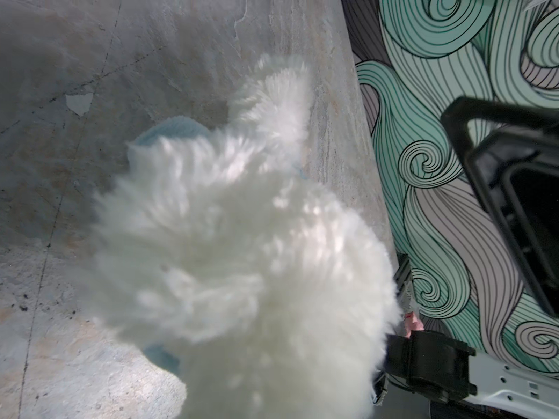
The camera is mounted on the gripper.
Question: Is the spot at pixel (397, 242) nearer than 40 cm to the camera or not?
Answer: No

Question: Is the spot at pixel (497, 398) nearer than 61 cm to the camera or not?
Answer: Yes

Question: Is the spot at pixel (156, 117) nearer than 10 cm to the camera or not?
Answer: No

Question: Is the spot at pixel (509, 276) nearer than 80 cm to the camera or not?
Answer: Yes

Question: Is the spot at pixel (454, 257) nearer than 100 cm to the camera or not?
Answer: Yes

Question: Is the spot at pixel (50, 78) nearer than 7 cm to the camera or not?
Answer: No

